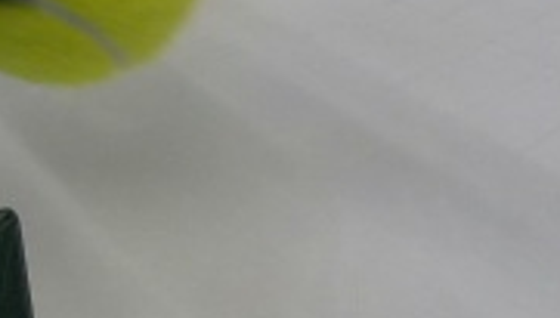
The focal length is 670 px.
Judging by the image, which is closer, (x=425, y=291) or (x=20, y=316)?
(x=20, y=316)

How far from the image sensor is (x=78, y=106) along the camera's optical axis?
0.865ft

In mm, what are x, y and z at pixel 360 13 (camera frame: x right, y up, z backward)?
(39, 70, -332)

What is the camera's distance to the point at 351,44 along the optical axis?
1.005 feet

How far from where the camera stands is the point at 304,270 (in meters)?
0.192

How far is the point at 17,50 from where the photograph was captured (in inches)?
5.33

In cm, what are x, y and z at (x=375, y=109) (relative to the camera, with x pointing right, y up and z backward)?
(3.7, 1.9, -26.2)

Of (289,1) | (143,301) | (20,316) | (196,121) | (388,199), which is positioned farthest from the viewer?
(289,1)

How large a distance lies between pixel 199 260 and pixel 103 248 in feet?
0.096

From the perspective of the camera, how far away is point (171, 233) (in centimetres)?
20.6

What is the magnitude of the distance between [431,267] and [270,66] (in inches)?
5.09

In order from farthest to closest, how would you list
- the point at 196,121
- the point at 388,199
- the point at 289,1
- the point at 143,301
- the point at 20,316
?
the point at 289,1 > the point at 196,121 > the point at 388,199 > the point at 143,301 > the point at 20,316

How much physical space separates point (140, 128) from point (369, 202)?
0.091 meters

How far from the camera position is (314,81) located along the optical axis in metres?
0.279

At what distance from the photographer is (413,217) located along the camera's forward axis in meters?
0.211

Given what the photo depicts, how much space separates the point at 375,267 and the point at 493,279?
0.111 ft

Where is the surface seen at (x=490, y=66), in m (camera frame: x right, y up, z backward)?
(0.091, 0.040, -0.291)

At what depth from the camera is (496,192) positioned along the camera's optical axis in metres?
0.221

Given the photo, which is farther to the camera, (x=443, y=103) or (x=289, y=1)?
(x=289, y=1)

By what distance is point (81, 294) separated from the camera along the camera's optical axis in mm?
185

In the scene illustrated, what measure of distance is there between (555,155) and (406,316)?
98 millimetres

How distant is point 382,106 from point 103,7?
15.1 centimetres
